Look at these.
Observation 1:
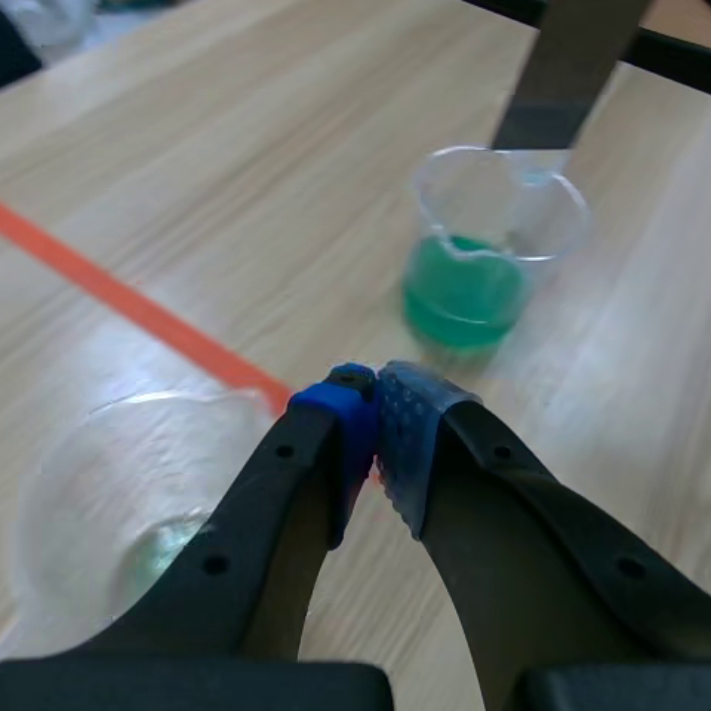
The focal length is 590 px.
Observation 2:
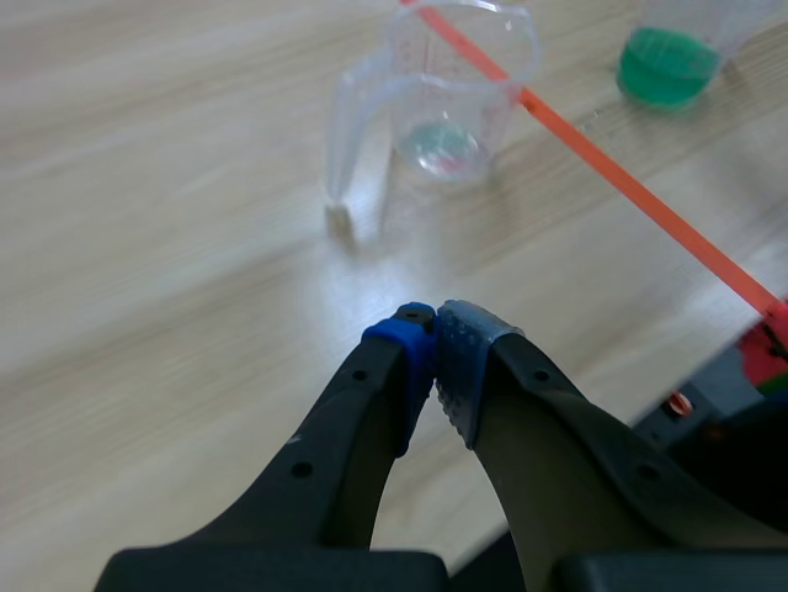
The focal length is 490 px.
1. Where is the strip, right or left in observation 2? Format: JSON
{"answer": "right"}
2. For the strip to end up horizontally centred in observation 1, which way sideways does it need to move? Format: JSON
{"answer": "right"}
